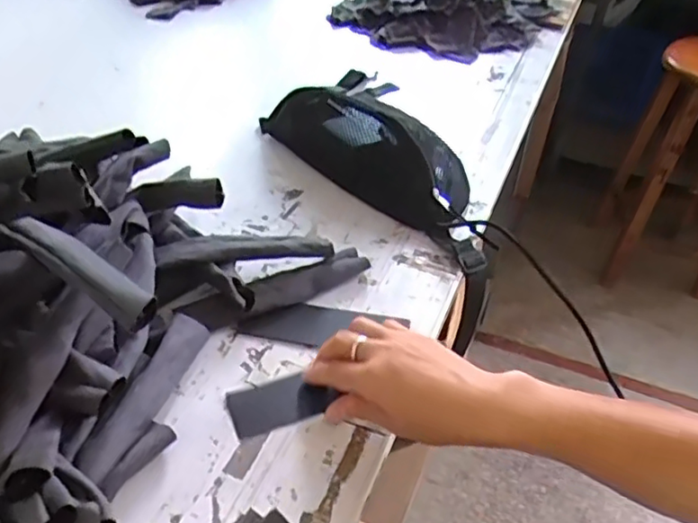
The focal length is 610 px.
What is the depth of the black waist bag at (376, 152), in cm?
72.7
